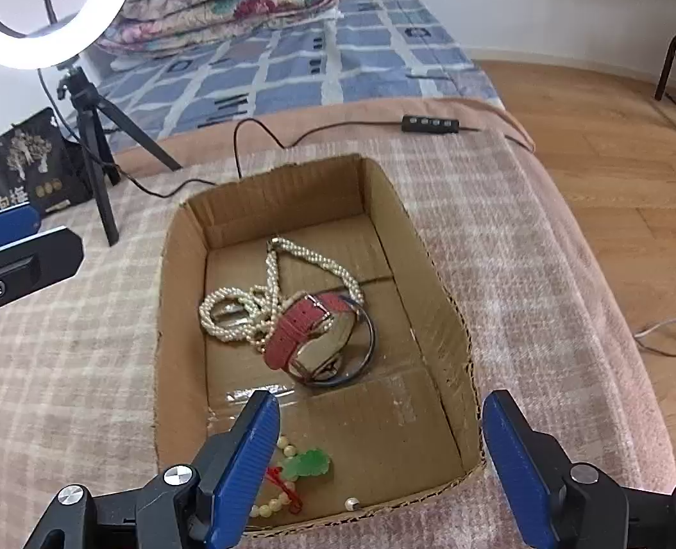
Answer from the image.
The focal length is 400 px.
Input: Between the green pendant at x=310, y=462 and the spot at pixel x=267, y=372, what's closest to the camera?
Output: green pendant at x=310, y=462
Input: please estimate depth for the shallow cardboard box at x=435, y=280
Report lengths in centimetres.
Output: 22.7
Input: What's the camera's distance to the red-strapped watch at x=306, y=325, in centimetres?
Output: 22.2
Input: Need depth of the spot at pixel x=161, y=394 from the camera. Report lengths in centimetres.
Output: 20.3
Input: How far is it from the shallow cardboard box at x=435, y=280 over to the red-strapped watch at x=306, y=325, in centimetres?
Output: 7.9
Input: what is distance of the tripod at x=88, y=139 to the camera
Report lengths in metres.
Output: 0.351
